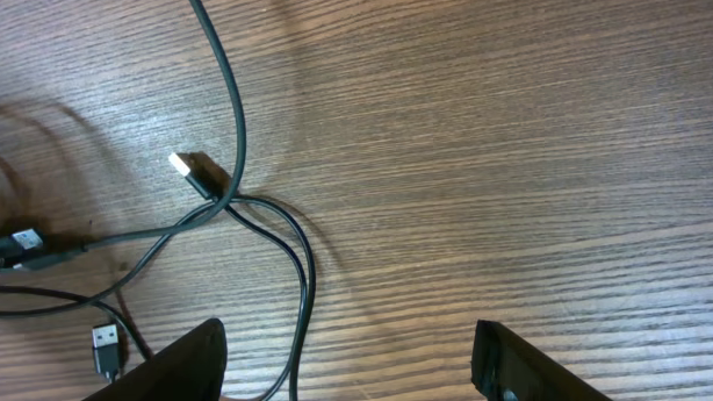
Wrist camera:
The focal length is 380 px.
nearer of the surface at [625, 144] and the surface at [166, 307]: The surface at [625, 144].
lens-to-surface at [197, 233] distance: 0.208 m.
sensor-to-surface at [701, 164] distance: 0.168 m.
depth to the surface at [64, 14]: 0.198 m.
